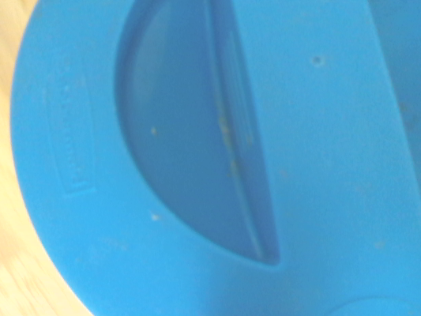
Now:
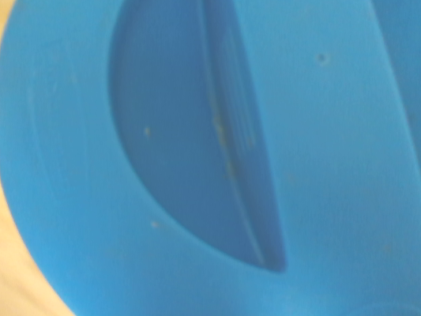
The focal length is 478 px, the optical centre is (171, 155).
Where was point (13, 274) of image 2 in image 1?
out of view
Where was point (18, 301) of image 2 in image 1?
out of view
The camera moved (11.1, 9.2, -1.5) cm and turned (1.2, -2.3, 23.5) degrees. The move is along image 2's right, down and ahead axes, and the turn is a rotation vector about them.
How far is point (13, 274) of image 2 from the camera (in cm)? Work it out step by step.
Match in image 1: out of view, so can't triangulate
Depth ≈ 39.1 cm
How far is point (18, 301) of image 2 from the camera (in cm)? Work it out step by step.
Match in image 1: out of view, so can't triangulate
Depth ≈ 39.2 cm
